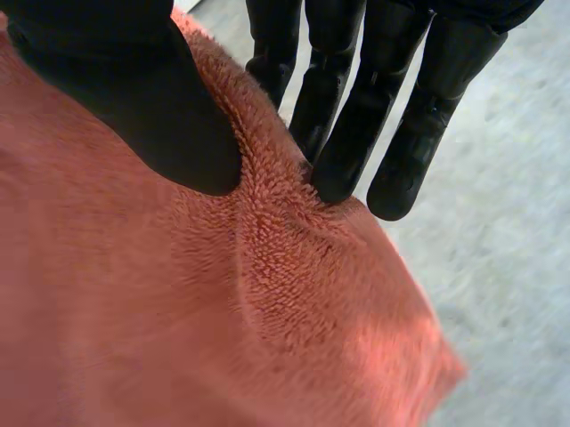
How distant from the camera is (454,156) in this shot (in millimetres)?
652

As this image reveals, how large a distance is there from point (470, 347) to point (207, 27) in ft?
2.982

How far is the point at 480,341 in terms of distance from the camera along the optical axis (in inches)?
20.41

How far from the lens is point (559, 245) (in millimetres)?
560

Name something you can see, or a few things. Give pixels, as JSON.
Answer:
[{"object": "towel", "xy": [177, 302]}]

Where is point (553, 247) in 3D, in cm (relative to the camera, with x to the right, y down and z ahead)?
(43.8, 6.0, 56.0)

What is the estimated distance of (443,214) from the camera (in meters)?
0.608

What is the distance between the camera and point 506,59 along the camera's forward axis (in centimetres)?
72.8

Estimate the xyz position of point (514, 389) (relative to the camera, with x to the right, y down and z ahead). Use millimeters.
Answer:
(327, 251, 488)

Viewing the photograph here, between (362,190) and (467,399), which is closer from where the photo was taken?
(467,399)

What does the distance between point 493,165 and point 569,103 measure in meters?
0.208

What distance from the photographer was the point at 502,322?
525mm

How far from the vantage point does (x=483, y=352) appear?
1.680 feet

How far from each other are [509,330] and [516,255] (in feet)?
0.397

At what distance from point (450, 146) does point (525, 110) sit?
16.8cm

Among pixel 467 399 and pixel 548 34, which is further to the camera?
pixel 548 34

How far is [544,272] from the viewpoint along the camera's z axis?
0.546 metres
